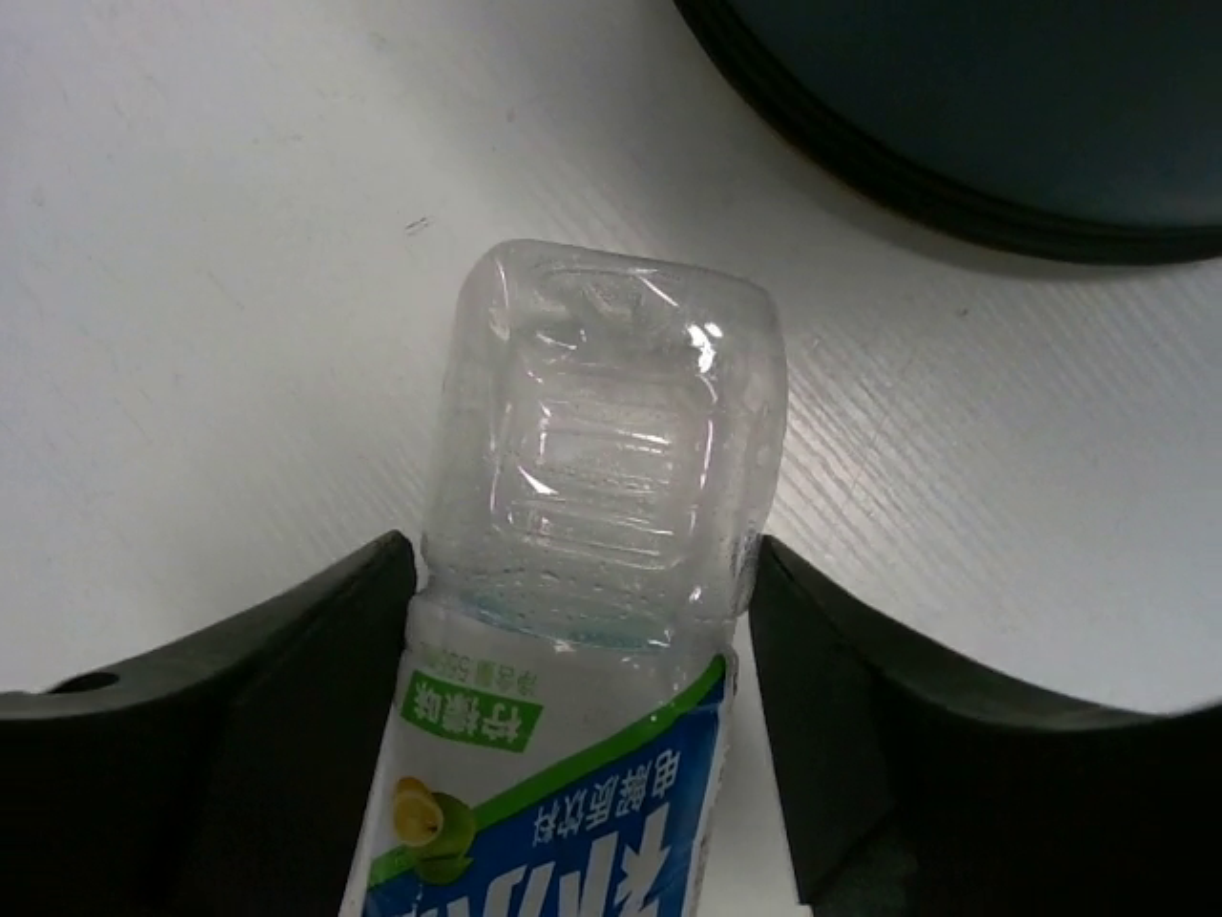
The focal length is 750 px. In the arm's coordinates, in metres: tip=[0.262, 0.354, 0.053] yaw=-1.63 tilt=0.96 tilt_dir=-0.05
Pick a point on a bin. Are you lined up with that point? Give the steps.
Bin: at (995, 96)
Where the gripper would land if lowered straight down: (583, 550)
Error right in the image ≈ 0.075 m
Error up in the image ≈ 0.082 m
Image right, in the arm's axes = (cos(yaw), sin(yaw)) = (cos(-1.63), sin(-1.63)) = (-0.059, -0.998)
Image up, in the arm's axes = (-sin(yaw), cos(yaw)) = (0.998, -0.059)
Move = error right × image right + error up × image up = 0.075 × (-0.059, -0.998) + 0.082 × (0.998, -0.059) = (0.077, -0.080) m
New position = tip + move = (0.262, 0.354) + (0.077, -0.080) = (0.339, 0.274) m
Distance to move = √(0.077² + (-0.080)²) = 0.111 m
Lined up (within 0.02 m)? 0.111 ≥ 0.02, so no
